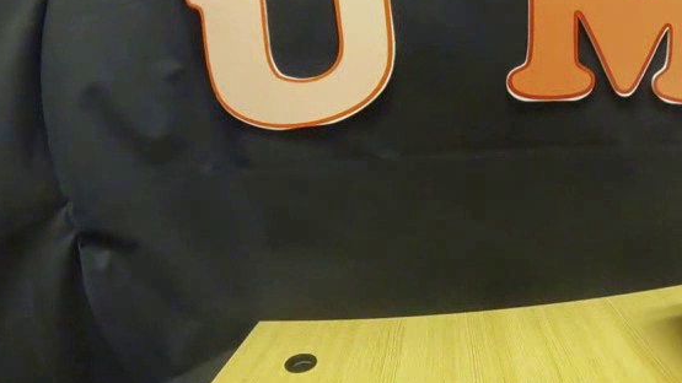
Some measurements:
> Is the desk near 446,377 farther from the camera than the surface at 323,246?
Nope.
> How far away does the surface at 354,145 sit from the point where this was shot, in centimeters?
Estimated at 51.5 cm.
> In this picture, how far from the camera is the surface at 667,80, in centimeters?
37.4 cm, roughly.
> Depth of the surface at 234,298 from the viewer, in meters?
Estimated at 0.647 m.
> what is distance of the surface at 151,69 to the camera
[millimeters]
Around 533 mm.
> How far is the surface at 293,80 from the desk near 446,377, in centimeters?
Close to 49.6 cm.
